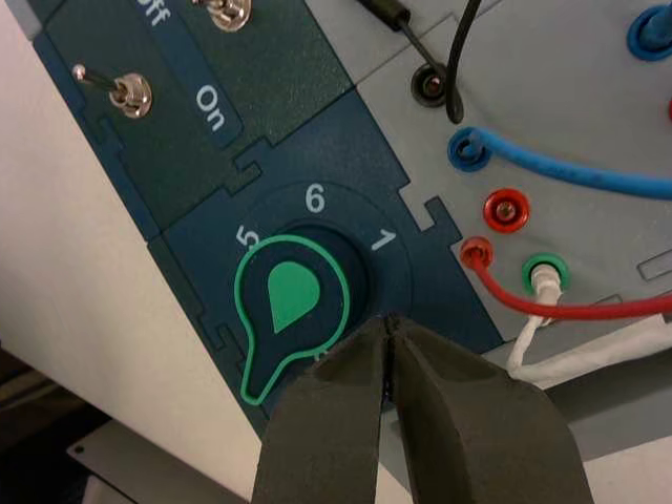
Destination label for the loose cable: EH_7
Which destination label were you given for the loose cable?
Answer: EH_7
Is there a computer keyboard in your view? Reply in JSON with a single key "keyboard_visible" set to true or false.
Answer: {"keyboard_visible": false}
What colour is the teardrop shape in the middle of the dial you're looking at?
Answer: Green
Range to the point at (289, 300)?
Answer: 15.5 cm.
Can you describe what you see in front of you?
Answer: A control panel with a dark section holds metal toggle switches and a round dial outlined in green with numbers around it. Beside it is a grey section with coloured sockets and several cables plugged in. Dark gripper fingers reach in from the bottom of the view.
